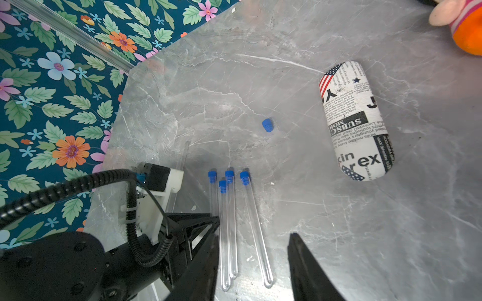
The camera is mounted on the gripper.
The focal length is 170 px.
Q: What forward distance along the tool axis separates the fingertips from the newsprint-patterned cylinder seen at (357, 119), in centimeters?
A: About 13.7 cm.
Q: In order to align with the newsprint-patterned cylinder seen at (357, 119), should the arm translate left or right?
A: The newsprint-patterned cylinder seen at (357, 119)? right.
